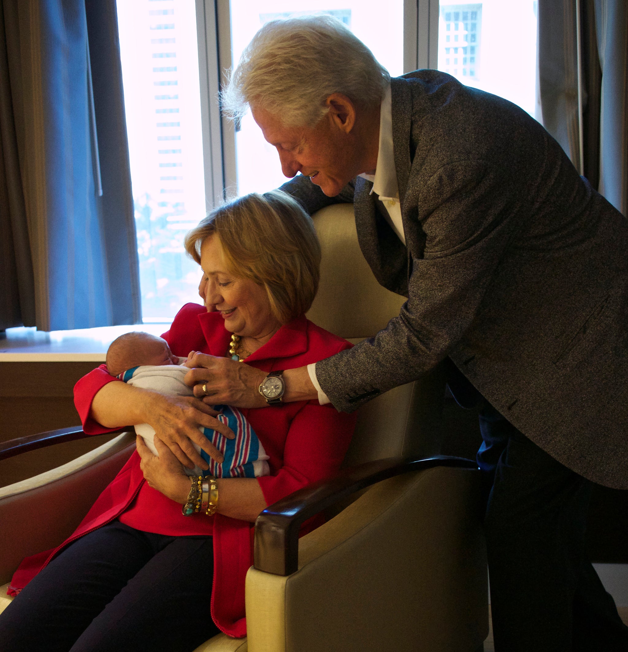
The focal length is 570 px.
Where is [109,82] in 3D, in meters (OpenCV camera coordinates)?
(-0.84, -1.00, 2.36)

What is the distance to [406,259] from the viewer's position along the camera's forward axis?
141 centimetres

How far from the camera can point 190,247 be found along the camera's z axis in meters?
1.37

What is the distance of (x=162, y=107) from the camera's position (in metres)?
2.53

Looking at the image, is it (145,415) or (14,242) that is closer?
(145,415)

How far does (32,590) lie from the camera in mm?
1093

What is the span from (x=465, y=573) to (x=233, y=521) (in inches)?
24.7

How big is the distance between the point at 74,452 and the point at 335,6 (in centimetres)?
212

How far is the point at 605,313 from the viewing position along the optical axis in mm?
1139

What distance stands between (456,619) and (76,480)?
3.24ft

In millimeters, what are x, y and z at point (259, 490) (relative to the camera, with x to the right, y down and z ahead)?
(-108, 330, 1151)

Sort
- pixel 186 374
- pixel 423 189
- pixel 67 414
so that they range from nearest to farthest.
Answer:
pixel 423 189
pixel 186 374
pixel 67 414

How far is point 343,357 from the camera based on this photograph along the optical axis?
1.17 m

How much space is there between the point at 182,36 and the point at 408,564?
7.60 feet

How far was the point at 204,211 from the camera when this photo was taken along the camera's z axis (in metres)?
2.59

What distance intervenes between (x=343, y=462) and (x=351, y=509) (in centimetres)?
26

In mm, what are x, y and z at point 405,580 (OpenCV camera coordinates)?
(187, 520, 1176)

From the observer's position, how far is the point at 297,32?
109 centimetres

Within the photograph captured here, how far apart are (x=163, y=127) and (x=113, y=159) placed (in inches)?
11.3

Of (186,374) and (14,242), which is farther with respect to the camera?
(14,242)

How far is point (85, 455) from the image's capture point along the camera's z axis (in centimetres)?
153

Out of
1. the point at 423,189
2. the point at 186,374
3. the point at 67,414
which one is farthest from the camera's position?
the point at 67,414

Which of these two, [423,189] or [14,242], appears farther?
[14,242]
